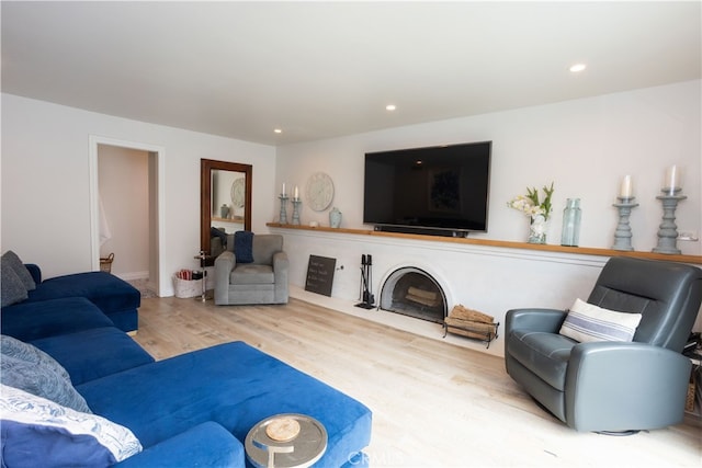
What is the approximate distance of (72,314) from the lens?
96.0 inches

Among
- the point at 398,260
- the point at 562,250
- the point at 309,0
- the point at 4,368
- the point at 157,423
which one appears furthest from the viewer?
the point at 398,260

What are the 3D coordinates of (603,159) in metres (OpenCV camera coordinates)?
(2.17, -0.64, 2.94)

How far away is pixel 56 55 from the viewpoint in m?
2.43

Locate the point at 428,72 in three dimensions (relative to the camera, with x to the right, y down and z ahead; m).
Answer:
(0.58, -1.21, 2.57)

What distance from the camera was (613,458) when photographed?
1.80 metres

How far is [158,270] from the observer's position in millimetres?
4691

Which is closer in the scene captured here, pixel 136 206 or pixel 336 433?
pixel 336 433

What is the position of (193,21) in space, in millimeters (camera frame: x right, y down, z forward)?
(-890, -1203, 1938)

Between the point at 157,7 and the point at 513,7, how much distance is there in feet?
6.06

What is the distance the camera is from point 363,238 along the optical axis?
178 inches

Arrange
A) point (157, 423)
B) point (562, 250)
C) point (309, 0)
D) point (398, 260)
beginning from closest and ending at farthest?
point (157, 423) < point (309, 0) < point (562, 250) < point (398, 260)

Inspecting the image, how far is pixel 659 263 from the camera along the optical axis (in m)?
2.22

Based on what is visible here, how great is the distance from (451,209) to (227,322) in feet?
8.93

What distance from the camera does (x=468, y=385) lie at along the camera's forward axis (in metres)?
2.52

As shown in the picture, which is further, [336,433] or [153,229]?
[153,229]

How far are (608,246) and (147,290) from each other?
5.61 metres

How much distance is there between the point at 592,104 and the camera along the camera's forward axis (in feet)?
9.73

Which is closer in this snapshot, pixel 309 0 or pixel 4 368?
pixel 4 368

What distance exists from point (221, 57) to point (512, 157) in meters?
2.77

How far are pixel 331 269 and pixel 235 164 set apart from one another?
88.0 inches

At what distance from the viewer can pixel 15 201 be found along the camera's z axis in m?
3.52

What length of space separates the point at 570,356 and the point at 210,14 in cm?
276
